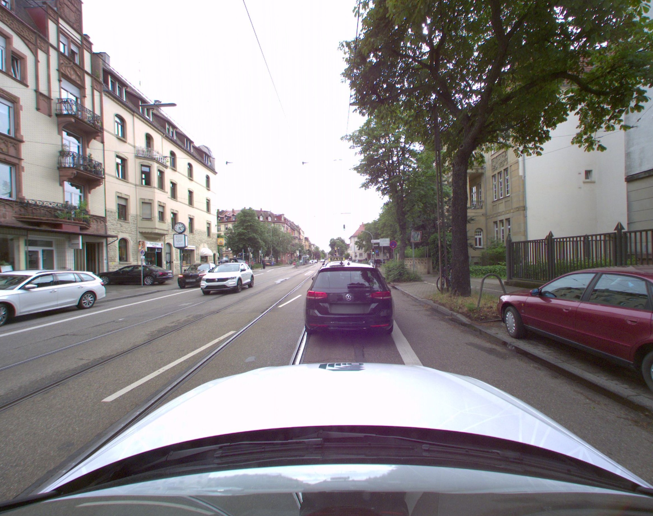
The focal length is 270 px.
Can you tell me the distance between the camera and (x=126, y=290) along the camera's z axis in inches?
652

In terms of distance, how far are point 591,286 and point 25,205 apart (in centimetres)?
2493

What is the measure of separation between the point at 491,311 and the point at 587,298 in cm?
341

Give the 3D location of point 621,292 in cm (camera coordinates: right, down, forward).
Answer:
(408, 47, 360)

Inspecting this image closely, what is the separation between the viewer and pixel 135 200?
83.8 ft

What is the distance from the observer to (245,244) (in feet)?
195

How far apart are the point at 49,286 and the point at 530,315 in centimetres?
1344

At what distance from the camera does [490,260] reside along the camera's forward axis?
70.0 feet

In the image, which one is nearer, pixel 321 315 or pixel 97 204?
pixel 321 315

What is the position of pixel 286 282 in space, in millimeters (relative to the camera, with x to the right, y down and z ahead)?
(-2732, 1660, 19049)

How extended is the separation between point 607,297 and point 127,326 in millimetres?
9392

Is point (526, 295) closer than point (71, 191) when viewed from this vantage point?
Yes

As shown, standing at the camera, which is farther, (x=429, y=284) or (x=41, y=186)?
(x=41, y=186)

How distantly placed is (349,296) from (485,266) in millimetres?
17924

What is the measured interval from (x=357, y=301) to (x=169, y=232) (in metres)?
31.5

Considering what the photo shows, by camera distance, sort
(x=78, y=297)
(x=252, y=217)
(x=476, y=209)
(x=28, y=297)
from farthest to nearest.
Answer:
(x=252, y=217)
(x=476, y=209)
(x=78, y=297)
(x=28, y=297)

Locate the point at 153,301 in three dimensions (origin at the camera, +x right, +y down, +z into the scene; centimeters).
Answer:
(-741, 183, 1208)

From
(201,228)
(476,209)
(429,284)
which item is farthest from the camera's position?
(201,228)

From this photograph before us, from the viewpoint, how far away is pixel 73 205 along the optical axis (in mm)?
18681

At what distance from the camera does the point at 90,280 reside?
10883 mm

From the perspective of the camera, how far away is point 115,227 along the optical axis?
2318 centimetres

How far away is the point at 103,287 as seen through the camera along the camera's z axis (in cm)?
1144

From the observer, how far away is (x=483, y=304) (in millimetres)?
7684
